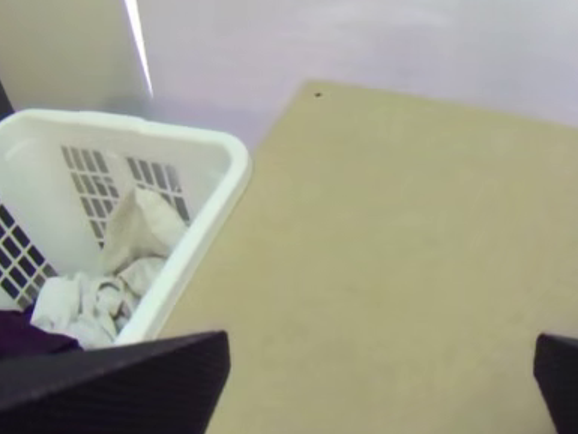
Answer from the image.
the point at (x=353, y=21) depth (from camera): 0.630 metres
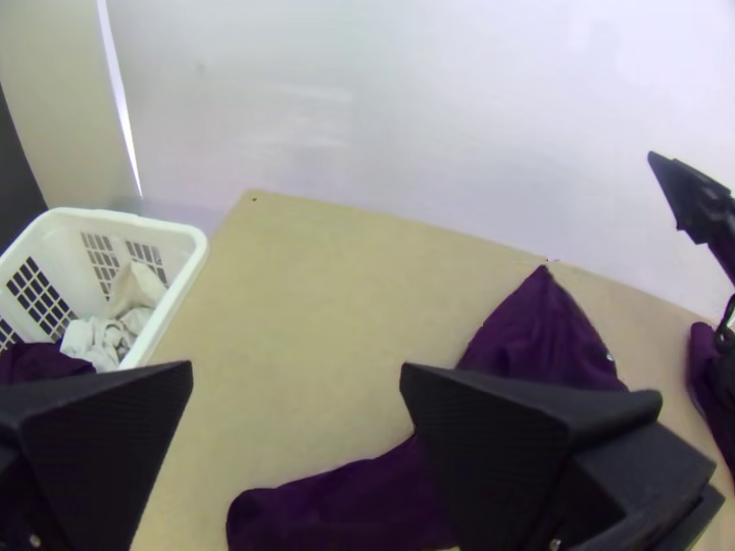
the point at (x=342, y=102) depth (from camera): 0.544 metres
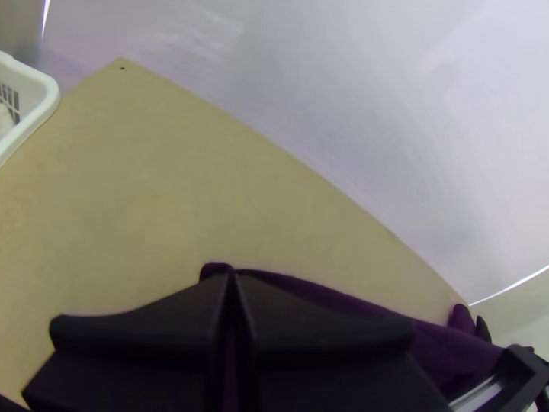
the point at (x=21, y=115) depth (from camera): 0.241 metres
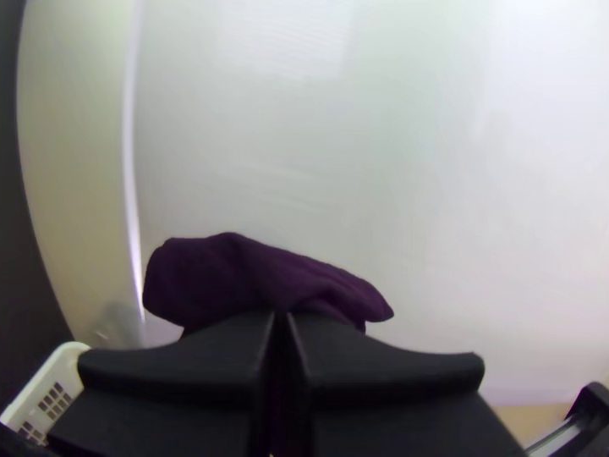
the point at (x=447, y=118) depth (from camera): 0.409 metres
